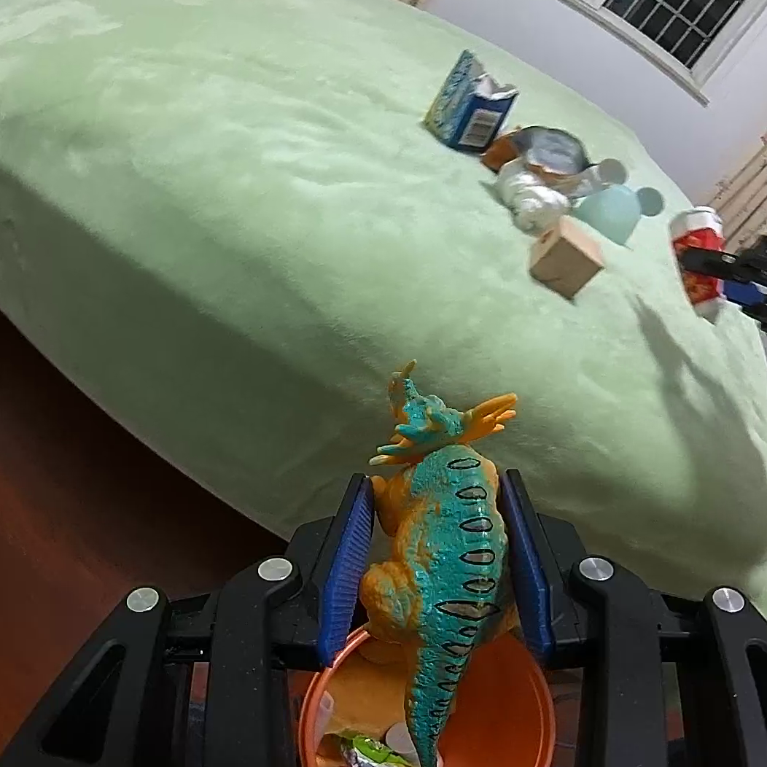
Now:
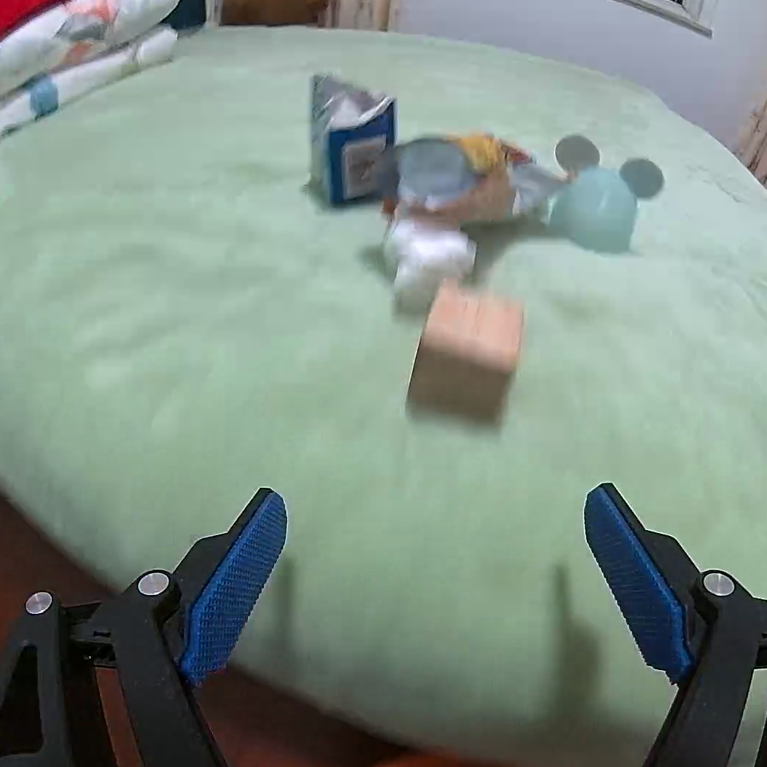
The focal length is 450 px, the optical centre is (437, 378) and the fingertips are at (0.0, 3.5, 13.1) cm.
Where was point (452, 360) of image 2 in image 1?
[577, 252]
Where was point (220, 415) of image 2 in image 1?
[427, 239]
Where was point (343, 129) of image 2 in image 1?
[482, 97]
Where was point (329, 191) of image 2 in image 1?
[449, 133]
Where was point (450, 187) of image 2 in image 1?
[562, 165]
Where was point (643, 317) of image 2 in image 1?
[639, 283]
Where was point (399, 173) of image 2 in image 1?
[530, 143]
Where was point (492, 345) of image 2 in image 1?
[592, 253]
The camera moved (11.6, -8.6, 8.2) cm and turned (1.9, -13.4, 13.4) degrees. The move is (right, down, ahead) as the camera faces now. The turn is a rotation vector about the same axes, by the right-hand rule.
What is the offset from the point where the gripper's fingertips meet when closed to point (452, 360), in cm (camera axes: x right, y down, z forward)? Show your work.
Same point in image 1: (577, 252)
Lens distortion: small
Without the rotation = (577, 252) rotated by (-1.9, 13.4, -13.4) degrees = (664, 212)
Disparity in x = 664 − 452 = 212 px
Pixels from centre = 664 − 437 = 227 px
Depth = (focal length × move right − pixels from centre × move ahead) / disparity = (450 × 11.6 − 227 × 8.2) / 212 = (5220 − 1861.4) / 212 = 3358.6 / 212 = 15.8 cm
Right of the camera = (x − centre x) × depth / focal length = (452 − 437) × 15.8 / 450 = 0.5 cm
Down from the camera = (y − centre y) × depth / focal length = (360 − 378) × 15.8 / 450 = -0.6 cm
Offset = (right, down, depth) − fingertips = (0.5, -0.6, 15.8) − (0.0, 3.5, 13.1) = (0.5, -4.1, 2.7) cm
Is that point where the fingertips would close? no
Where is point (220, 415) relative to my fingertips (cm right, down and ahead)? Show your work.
Same point in image 1: (427, 239)
Lens distortion: significant, but it mostly cancels in the depth
Without the rotation = (427, 239) rotated by (-1.9, 13.4, -13.4) degrees = (501, 247)
Disparity in x = 501 − 220 = 281 px
Pixels from centre = 501 − 437 = 64 px
Depth = (focal length × move right − pixels from centre × move ahead) / disparity = (450 × 11.6 − 64 × 8.2) / 281 = (5220 − 524.8) / 281 = 4695.2 / 281 = 16.7 cm
Right of the camera ≈ -8.8 cm
Down from the camera ≈ 1.5 cm
Offset = (right, down, depth) − fingertips = (-8.8, 1.5, 16.7) − (0.0, 3.5, 13.1) = (-8.8, -2.0, 3.6) cm
Is that point where the fingertips would close? no
